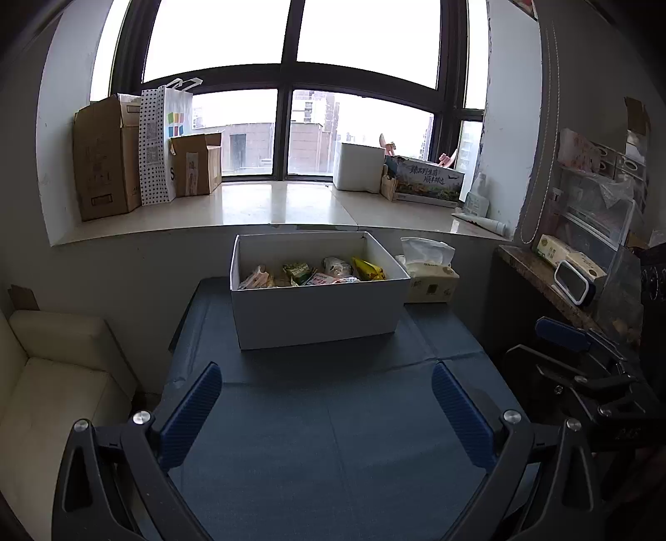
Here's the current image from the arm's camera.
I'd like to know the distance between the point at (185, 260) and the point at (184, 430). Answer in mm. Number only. 563
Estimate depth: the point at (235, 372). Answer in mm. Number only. 364
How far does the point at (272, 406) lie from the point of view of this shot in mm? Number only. 324
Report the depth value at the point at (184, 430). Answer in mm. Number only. 72
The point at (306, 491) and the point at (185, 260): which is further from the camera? point at (185, 260)
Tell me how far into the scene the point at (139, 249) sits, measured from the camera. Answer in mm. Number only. 496
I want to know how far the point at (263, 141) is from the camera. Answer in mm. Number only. 917
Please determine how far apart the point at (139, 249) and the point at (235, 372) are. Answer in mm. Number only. 412
